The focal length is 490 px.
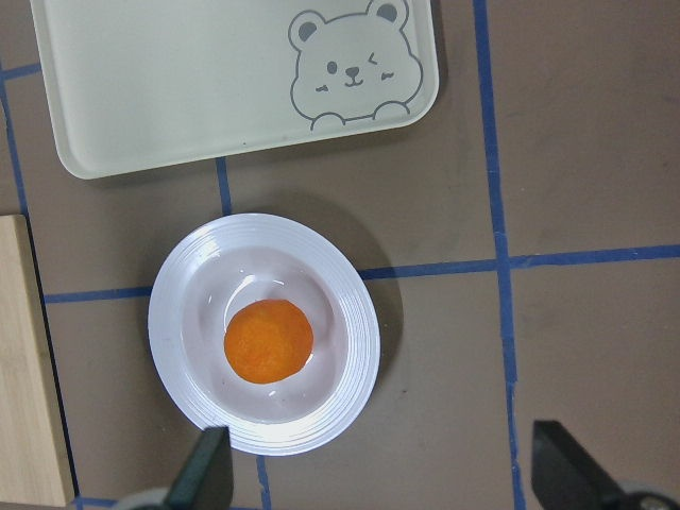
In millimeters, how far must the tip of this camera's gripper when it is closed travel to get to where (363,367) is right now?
265

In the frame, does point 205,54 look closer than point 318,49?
No

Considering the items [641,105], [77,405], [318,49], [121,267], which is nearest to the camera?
[641,105]

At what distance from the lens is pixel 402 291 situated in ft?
1.425

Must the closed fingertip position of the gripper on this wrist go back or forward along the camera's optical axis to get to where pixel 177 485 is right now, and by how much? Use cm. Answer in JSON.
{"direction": "back", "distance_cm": 4.6}

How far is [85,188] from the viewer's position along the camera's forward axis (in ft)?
1.661

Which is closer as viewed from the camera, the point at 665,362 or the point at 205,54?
the point at 665,362

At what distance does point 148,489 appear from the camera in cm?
53.8

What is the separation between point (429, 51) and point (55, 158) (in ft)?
1.279

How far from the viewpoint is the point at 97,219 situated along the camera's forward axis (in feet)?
1.665

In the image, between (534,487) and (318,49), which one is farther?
(318,49)

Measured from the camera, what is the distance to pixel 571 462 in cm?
12.1

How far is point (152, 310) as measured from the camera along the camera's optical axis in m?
0.464

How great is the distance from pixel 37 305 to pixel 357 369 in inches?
14.48

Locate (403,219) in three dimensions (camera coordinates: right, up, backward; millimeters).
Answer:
(52, 31, -425)

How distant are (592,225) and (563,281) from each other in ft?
0.159

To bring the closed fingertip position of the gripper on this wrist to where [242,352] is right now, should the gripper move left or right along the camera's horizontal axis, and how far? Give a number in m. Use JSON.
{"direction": "left", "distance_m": 0.093}

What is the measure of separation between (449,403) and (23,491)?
1.673 feet

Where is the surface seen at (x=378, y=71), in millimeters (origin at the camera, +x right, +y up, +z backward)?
(30, 153, -412)

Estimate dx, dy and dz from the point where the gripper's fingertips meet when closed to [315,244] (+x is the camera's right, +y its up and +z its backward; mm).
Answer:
(-35, 66, -257)

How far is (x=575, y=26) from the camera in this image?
0.372 m

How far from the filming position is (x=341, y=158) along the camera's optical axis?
43.2 centimetres

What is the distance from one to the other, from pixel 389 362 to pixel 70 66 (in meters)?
0.424

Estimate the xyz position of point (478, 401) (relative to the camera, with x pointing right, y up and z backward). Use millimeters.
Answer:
(118, -127, -429)

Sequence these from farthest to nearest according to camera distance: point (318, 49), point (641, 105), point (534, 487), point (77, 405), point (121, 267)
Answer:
point (77, 405) > point (121, 267) > point (318, 49) > point (641, 105) > point (534, 487)

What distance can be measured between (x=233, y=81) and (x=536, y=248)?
0.984ft

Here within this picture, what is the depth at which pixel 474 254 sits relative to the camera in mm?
414
